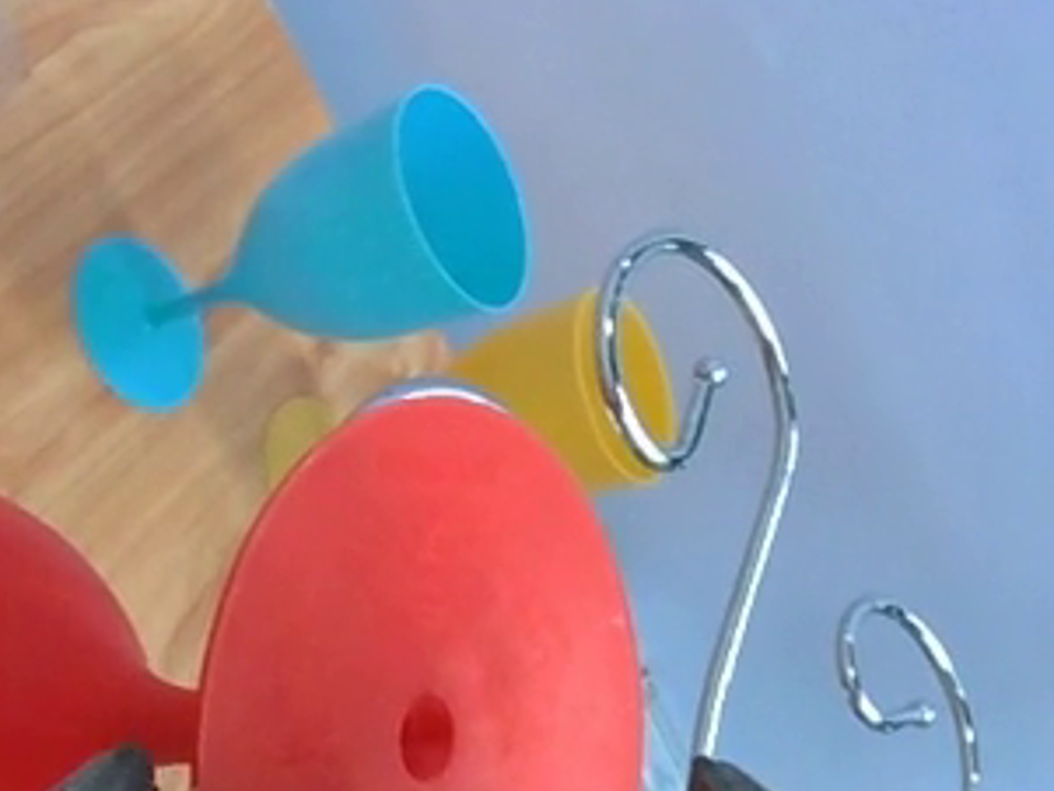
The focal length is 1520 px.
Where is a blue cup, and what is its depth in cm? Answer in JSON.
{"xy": [383, 250], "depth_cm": 53.2}
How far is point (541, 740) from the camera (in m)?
0.18
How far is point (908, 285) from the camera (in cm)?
76.1
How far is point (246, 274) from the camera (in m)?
0.58
